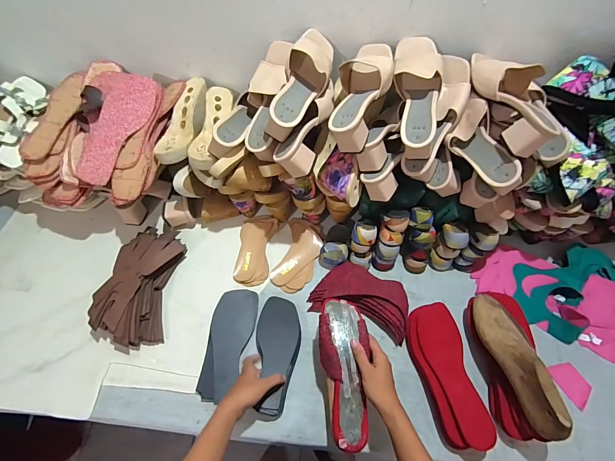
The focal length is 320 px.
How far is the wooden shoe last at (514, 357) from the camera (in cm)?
55.9
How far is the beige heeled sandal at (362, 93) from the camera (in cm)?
59.5
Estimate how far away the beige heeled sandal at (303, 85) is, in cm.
59.4
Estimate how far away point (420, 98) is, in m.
0.555
